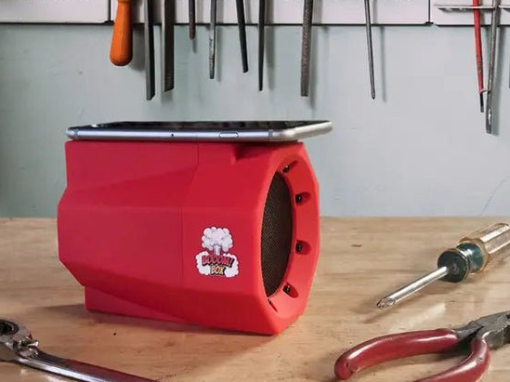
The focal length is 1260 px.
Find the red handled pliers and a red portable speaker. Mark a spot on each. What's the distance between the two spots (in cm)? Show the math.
Red handled pliers: at (438, 343), depth ≈ 66.2 cm
Red portable speaker: at (191, 229), depth ≈ 67.9 cm
Gap across the image ≈ 14.3 cm
Depth gap = 67.9 - 66.2 = 1.7 cm
Distance = √(gap across the image² + depth gap²) = √(14.3² + 1.7²) = 14.4 cm
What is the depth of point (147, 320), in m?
0.715
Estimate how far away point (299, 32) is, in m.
1.293
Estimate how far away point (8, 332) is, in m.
0.673
